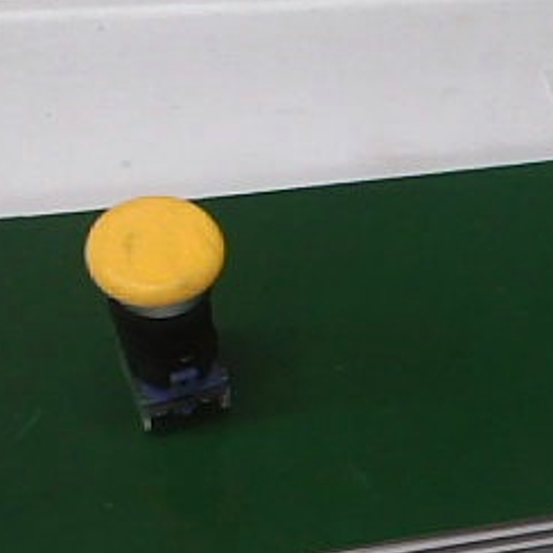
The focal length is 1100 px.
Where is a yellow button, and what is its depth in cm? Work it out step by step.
Location: (154, 247)
Edges: (86, 251), (224, 251)
Apparent size = 224 - 86 = 138 px
Physical size ≈ 3.7 cm
Depth = focal length · physical size / apparent size = 1100 · 3.7 / 138 = 29.5 cm
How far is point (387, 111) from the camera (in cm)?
53.4
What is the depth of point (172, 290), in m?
0.30
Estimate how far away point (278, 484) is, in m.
0.35
